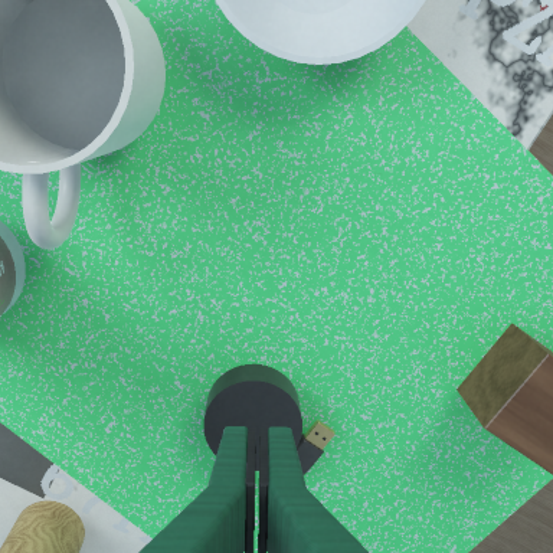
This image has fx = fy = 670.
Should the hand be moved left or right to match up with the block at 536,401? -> That's right.
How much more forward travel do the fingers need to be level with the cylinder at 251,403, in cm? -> 18.0 cm or so.
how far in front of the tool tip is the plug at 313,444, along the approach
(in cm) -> 19.8 cm from the fingertips.
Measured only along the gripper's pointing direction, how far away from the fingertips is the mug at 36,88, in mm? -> 195 mm ahead.
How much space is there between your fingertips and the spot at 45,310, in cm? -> About 23.3 cm.
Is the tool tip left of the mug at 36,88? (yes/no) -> no
